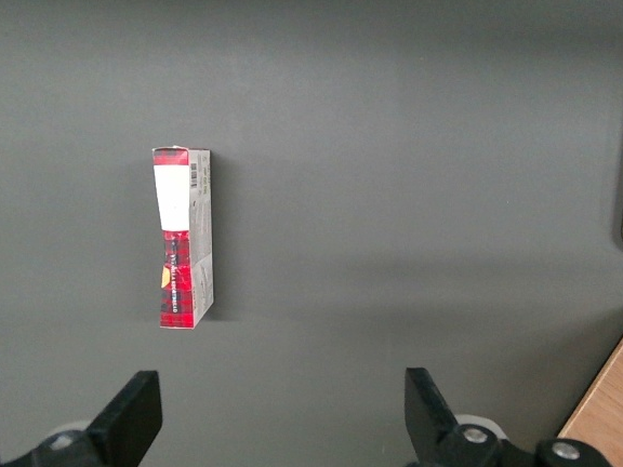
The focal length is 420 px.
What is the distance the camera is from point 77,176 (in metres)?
0.536

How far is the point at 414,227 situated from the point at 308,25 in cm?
28.4

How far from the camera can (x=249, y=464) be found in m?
0.612

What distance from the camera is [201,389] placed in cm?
59.1

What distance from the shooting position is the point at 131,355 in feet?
1.909

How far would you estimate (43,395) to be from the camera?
59.1 centimetres

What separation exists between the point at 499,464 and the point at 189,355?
54.5 centimetres

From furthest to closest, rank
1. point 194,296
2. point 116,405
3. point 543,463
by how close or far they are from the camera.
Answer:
point 194,296 > point 116,405 > point 543,463

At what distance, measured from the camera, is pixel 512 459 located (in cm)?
9.6

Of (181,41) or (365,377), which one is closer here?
(181,41)

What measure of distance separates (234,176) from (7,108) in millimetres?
294

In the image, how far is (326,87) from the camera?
20.47 inches

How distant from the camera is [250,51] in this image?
51.3cm

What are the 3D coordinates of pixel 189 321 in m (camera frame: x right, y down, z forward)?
(-0.141, 0.102, 0.482)

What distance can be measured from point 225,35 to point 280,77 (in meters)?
0.082

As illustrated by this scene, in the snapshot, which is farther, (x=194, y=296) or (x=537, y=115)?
(x=537, y=115)

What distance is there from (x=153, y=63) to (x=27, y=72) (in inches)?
6.14

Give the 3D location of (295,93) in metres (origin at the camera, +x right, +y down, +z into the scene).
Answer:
(-0.019, -0.173, 0.521)

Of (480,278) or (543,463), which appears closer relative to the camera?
(543,463)

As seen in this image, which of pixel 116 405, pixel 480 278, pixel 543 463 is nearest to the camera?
pixel 543 463

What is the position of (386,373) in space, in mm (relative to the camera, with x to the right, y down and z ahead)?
(106, 198, 590)

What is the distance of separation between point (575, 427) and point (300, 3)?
65.1 centimetres

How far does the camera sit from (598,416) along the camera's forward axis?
538mm
